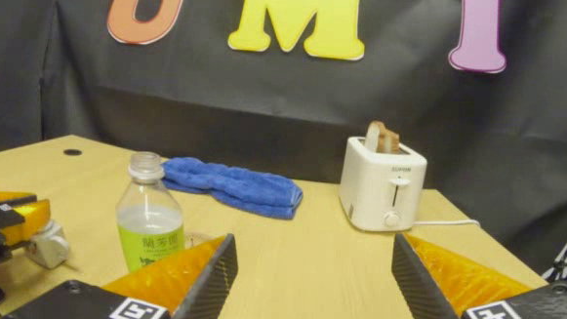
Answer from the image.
| camera range to the spot at pixel (x=349, y=17) | 679 mm |
| the spot at pixel (x=191, y=206) range from camera | 615 mm |
| proximity winner the spot at pixel (x=446, y=5) vs the spot at pixel (x=328, y=265) | the spot at pixel (x=328, y=265) |
| the spot at pixel (x=197, y=121) range from camera | 845 mm |
